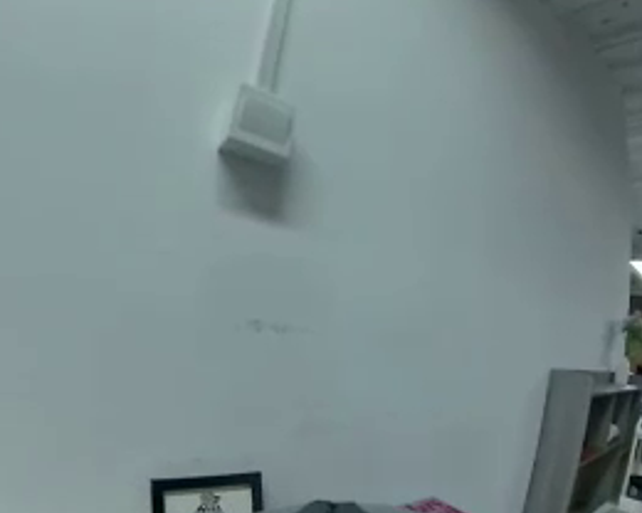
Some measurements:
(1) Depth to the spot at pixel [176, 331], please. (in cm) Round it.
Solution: 43 centimeters
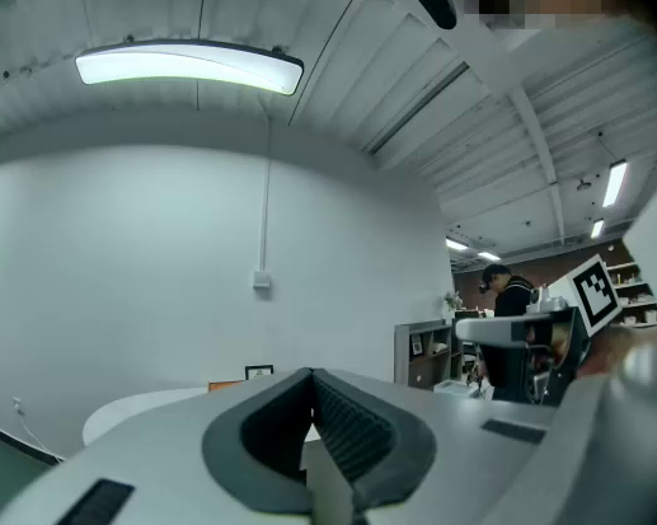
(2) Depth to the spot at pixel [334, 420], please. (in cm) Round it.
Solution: 8 centimeters
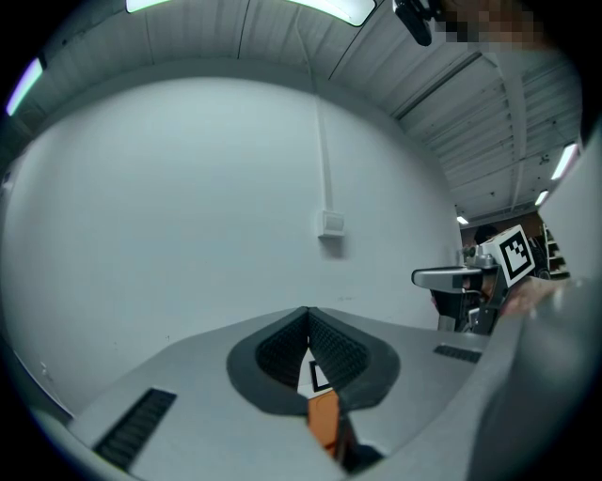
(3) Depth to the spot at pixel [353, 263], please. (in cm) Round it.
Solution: 52 centimeters
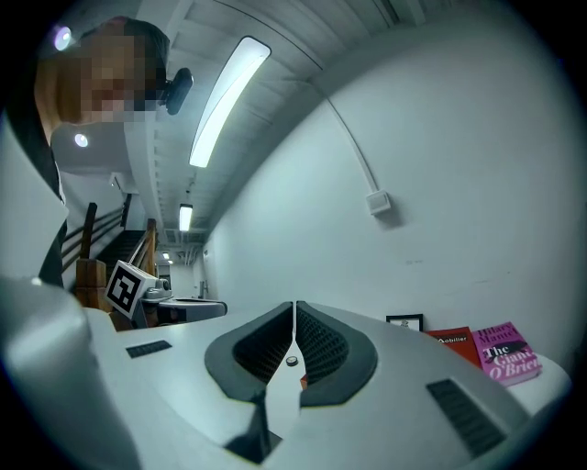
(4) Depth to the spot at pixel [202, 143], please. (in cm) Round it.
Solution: 91 centimeters
